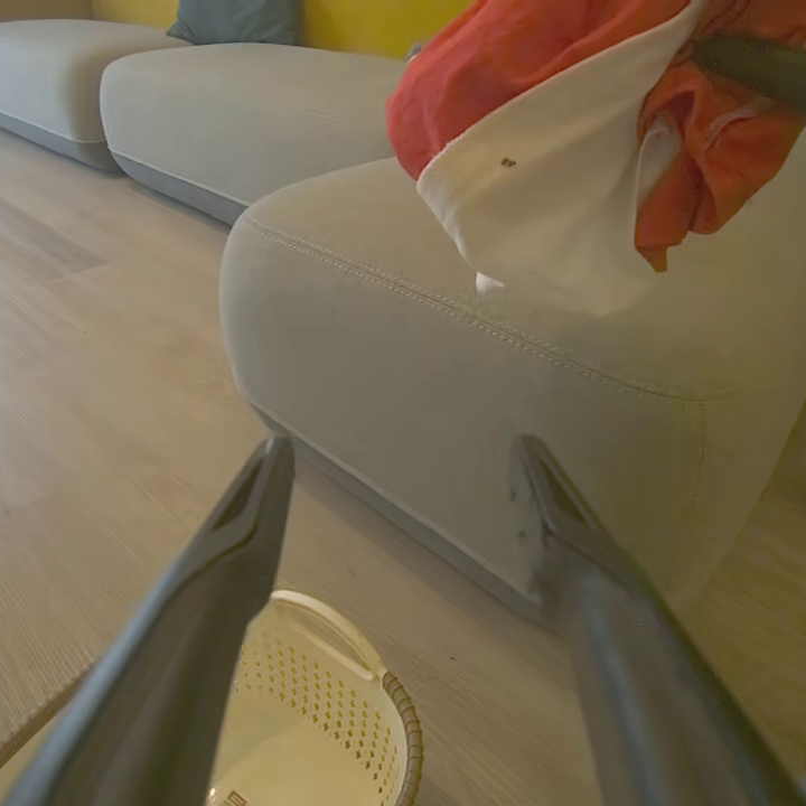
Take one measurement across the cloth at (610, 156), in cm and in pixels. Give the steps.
Actual size ≈ 14.5 cm
Endpoints: (397, 156), (785, 156)
Size in the image = 785 - 397 = 388 px
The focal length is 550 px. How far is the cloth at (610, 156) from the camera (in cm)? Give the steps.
Depth = focal length × actual size / size in the image = 550 × 14.5 / 388 = 20.6 cm
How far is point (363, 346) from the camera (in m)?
0.493
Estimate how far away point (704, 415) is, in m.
0.362
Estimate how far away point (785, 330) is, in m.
0.429
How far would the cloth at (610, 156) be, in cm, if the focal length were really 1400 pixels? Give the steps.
Depth = focal length × actual size / size in the image = 1400 × 14.5 / 388 = 52.3 cm
